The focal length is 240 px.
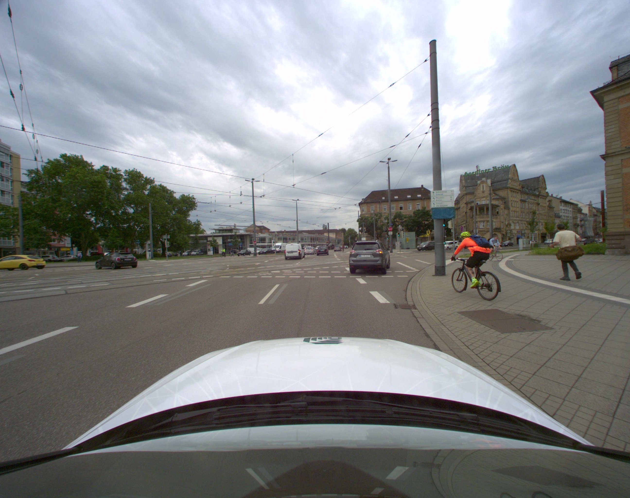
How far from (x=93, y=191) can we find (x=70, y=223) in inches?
305

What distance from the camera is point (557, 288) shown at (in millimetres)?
6524

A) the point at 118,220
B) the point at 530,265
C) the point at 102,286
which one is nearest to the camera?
the point at 102,286

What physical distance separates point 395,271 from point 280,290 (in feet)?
23.5

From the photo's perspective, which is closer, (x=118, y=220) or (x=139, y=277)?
(x=139, y=277)

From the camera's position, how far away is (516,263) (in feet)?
42.4

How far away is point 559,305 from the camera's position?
4.95 metres

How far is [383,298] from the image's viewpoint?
6.47 m

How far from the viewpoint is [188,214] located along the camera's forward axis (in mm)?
70570

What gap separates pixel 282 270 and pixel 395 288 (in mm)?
7650

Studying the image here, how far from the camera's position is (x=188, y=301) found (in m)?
6.50

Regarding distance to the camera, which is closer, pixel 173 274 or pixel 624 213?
pixel 173 274

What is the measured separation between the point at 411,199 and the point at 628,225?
6243 centimetres

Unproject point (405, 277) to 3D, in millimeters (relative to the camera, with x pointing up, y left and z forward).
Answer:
(-1306, -3817, 10414)

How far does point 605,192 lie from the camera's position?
15.6 metres

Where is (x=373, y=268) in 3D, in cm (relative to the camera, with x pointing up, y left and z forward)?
(-100, -266, 1152)

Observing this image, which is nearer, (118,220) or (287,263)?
(287,263)

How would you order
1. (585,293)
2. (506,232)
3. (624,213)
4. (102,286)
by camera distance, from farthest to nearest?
(506,232) > (624,213) > (102,286) > (585,293)

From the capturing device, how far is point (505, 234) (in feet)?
246

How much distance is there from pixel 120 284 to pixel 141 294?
3.06 m

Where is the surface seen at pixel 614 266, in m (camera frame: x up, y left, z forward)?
(-0.78, -12.17, 9.71)

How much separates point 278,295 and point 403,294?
147 inches

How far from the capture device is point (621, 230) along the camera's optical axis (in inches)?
595
